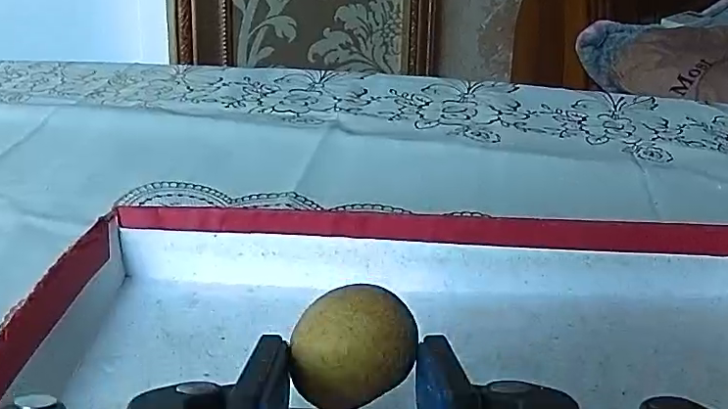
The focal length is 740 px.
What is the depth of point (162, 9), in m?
0.846
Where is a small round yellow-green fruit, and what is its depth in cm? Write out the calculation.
Pixel: (357, 337)
Edges: (320, 296), (380, 396)
Size in pixels = √((380 - 320)² + (396 - 296)²) = 117 px
Physical size ≈ 2.5 cm
Depth = focal length × physical size / size in pixels = 740 × 2.5 / 117 = 15.8 cm
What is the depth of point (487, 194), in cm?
40.7
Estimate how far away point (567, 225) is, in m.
0.304
